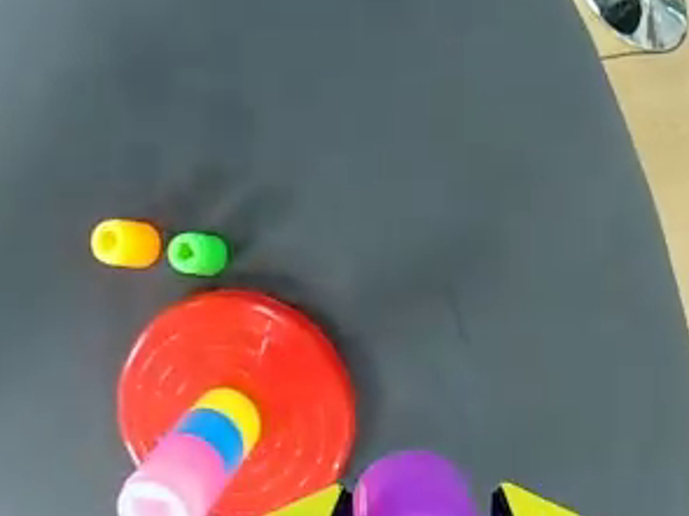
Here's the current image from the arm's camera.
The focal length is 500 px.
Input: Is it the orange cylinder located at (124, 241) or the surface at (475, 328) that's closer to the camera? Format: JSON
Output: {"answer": "orange cylinder located at (124, 241)"}
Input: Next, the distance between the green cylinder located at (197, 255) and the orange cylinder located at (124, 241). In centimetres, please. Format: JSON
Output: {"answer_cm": 5.1}
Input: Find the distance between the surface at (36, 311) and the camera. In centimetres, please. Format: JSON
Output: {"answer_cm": 34.3}
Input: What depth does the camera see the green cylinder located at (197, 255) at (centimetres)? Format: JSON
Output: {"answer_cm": 29.0}
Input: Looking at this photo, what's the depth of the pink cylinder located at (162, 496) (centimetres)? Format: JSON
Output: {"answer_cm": 17.3}
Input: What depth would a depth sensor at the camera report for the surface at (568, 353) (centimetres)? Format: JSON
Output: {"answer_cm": 34.0}
